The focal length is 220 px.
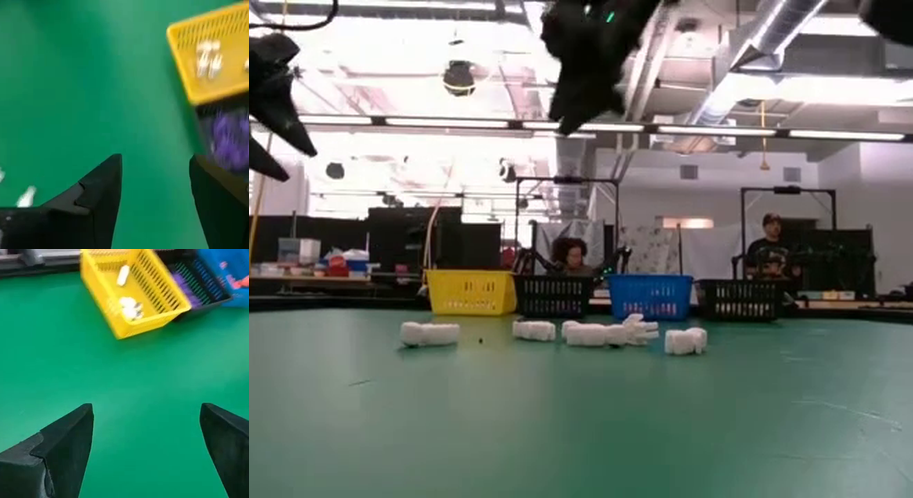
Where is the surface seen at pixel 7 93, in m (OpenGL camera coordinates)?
(-0.198, 0.052, -0.387)

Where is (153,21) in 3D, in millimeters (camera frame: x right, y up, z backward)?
(49, 173, -378)

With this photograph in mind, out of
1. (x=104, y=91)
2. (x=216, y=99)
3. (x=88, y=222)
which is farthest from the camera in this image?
(x=104, y=91)

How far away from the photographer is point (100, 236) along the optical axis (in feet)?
0.223

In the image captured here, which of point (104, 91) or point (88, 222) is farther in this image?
point (104, 91)

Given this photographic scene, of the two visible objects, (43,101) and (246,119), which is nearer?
(246,119)

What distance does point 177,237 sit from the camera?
0.304 metres

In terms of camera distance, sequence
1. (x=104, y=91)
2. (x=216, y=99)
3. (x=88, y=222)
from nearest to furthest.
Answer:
(x=88, y=222)
(x=216, y=99)
(x=104, y=91)

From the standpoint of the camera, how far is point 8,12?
0.419 m

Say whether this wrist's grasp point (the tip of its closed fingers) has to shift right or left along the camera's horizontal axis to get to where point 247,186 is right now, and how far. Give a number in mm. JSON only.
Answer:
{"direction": "right", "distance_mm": 25}

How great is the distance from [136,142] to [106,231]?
0.267 metres

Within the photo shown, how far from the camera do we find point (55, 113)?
36.9 cm

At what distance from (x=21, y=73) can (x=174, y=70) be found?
0.256 m

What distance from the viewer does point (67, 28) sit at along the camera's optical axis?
1.303 feet

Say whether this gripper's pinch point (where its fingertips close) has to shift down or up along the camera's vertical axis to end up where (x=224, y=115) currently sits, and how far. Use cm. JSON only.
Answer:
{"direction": "up", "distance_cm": 3.2}

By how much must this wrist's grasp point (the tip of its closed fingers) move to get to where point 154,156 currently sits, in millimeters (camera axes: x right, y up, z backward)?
(30, -28, -223)

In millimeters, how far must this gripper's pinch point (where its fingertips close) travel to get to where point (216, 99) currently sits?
228

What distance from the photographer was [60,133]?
1.185ft

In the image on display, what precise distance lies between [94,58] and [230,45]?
0.218 meters

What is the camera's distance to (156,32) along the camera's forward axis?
0.373 metres

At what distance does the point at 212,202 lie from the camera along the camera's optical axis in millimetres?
79

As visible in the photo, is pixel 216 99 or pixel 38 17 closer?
pixel 216 99

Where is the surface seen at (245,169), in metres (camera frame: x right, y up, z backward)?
(0.162, -0.060, -0.294)

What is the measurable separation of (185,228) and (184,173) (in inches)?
2.94

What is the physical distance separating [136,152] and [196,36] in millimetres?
196

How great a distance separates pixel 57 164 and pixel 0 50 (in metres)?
0.231

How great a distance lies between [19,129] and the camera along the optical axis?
1.220ft
